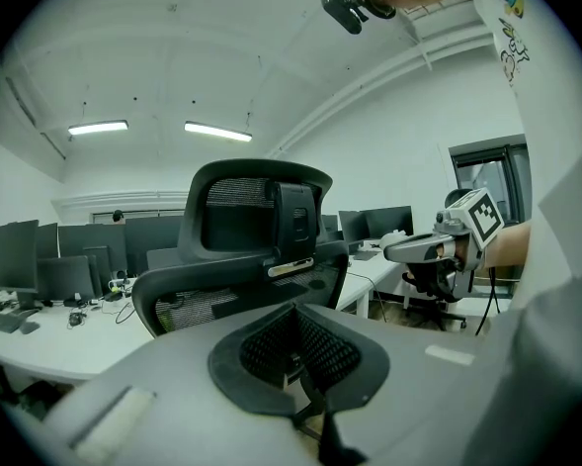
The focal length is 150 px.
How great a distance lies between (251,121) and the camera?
2.50 m

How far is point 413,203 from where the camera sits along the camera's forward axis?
146.0 cm

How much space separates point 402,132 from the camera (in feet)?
4.62

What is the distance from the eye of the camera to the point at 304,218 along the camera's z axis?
0.739 feet

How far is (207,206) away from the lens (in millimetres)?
226

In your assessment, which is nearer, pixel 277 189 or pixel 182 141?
pixel 277 189

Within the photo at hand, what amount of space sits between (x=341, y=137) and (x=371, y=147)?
0.58 meters

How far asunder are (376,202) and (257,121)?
2.67 metres

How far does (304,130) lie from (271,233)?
2703 millimetres

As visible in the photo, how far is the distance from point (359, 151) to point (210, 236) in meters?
2.37

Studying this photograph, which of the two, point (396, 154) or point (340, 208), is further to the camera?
point (340, 208)

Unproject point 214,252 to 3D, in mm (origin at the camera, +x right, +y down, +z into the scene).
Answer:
(-124, 32, 226)

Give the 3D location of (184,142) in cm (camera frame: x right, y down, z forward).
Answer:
(-231.0, -195.1, 253.1)

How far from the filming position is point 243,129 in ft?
8.78

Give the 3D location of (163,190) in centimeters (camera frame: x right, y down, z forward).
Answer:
(-264.6, -88.5, 248.3)

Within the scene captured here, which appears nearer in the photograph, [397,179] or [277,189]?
[277,189]

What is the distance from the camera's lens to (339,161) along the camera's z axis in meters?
2.20

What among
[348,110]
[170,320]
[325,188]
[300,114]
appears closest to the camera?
[170,320]

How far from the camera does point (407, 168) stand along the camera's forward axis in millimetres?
1457

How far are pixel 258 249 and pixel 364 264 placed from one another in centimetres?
97.6

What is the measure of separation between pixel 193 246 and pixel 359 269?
953mm

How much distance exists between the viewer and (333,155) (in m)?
2.27

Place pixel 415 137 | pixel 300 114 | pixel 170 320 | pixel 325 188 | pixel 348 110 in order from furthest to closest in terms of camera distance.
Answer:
pixel 300 114 > pixel 348 110 > pixel 415 137 > pixel 325 188 > pixel 170 320
